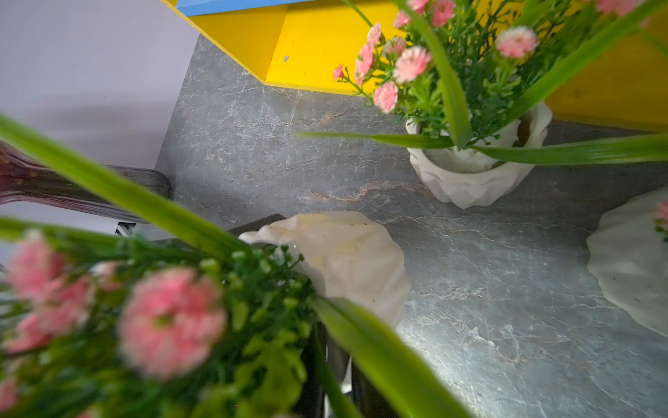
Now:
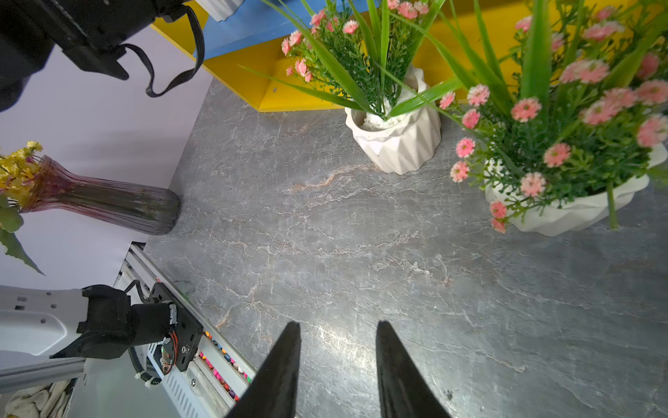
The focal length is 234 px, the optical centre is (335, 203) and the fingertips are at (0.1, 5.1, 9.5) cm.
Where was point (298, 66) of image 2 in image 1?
[380, 92]
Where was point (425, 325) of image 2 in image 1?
[484, 407]
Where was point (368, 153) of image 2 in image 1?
[429, 183]
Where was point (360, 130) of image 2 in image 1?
[432, 163]
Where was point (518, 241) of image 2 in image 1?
[628, 334]
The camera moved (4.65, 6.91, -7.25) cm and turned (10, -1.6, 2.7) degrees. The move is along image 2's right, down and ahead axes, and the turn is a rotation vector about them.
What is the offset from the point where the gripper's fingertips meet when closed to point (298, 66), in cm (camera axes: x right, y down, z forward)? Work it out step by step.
Match in image 1: (380, 92)
Lens distortion: small
Corrected for the turn = (380, 92) rotated by (-10, 1.6, -2.7) degrees = (380, 136)
Parallax in x = 380 - 298 = 82 px
Pixels from centre = 380 - 335 = 45 px
Depth = (focal length * move right - pixels from centre * move ahead) / parallax = (234 * 4.65 - 45 * (-7.25)) / 82 = (1088.1 - (-326.25)) / 82 = 1414.35 / 82 = 17.2 cm
Right of the camera: about -2.7 cm
Down from the camera: about -9.3 cm
From the fingertips = (right, down, depth) - fingertips = (-2.7, -9.3, 17.2) - (0.1, 5.1, 9.5) = (-2.8, -14.4, 7.7) cm
Between the fingers? no
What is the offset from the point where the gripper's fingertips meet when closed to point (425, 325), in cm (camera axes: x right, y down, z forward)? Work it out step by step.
Match in image 1: (484, 407)
Lens distortion: small
Corrected for the turn = (484, 407) rotated by (-10, 1.6, -2.7) degrees = (537, 489)
Parallax in y = 489 - 325 = 164 px
Pixels from centre = 489 - 203 = 286 px
Depth = (focal length * move down - pixels from centre * move ahead) / parallax = (234 * 6.91 - 286 * (-7.25)) / 164 = (1616.94 - (-2073.5)) / 164 = 3690.44 / 164 = 22.5 cm
Right of the camera: about 8.6 cm
Down from the camera: about 11.0 cm
From the fingertips = (right, down, depth) - fingertips = (8.6, 11.0, 22.5) - (0.1, 5.1, 9.5) = (8.5, 5.9, 13.0) cm
Between the fingers? no
